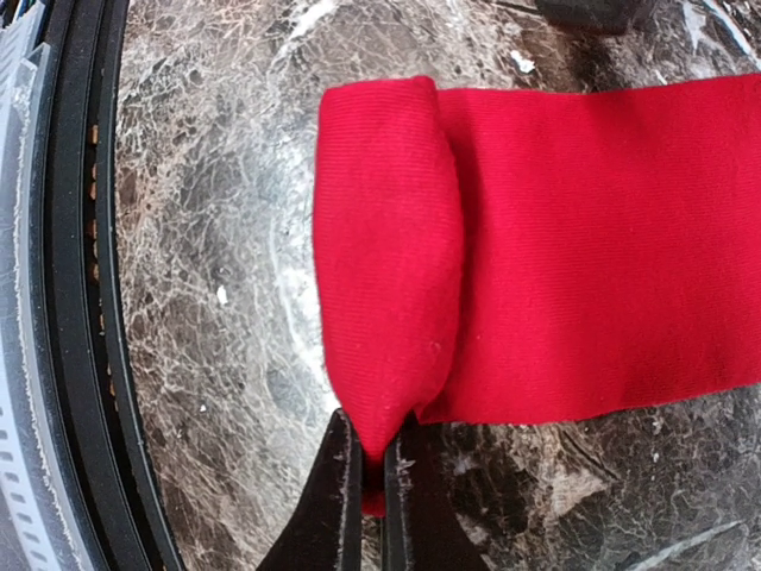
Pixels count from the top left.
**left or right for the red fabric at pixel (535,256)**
right

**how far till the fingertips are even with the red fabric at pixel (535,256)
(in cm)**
~2.2 centimeters

